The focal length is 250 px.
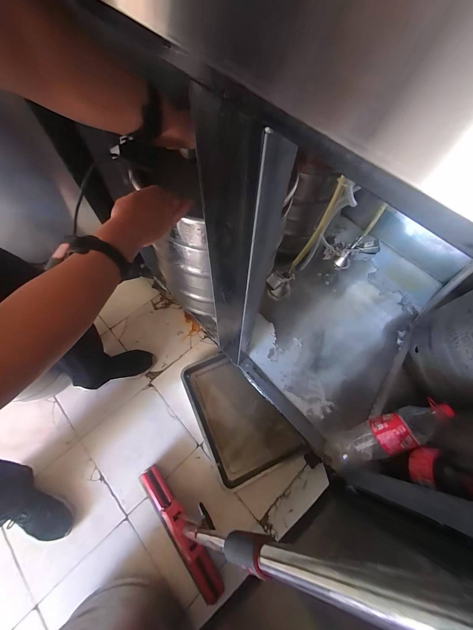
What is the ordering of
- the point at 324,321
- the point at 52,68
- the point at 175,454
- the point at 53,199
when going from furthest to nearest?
the point at 324,321, the point at 175,454, the point at 53,199, the point at 52,68

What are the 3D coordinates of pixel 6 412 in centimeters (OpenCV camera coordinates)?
(-80.8, 34.3, 87.4)

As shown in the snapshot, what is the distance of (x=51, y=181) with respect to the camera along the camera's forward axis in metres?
0.663

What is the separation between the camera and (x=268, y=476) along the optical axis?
0.846 m

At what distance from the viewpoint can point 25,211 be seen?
0.642m

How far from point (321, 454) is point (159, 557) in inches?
24.16

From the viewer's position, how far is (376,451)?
2.103 feet

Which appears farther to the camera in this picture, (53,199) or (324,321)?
(324,321)

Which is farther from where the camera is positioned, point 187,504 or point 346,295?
point 346,295

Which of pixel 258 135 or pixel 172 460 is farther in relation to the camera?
pixel 172 460

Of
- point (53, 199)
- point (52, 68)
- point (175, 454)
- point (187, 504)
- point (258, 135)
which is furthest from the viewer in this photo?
point (175, 454)

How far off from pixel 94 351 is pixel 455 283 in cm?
135.4

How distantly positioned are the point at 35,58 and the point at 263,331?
80.4 centimetres

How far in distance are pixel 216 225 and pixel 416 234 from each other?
101.3 centimetres

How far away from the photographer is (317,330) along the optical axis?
93.0cm

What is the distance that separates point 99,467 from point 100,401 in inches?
8.60

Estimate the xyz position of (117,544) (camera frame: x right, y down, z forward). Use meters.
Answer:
(-0.389, 0.755, 0.816)

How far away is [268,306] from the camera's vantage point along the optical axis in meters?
0.976

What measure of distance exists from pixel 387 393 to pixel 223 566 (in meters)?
0.723

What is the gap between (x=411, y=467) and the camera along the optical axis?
23.50 inches

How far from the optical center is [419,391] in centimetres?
77.8

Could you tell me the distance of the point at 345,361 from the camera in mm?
898

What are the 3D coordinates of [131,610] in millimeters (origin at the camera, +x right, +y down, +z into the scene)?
(-237, 668, 562)
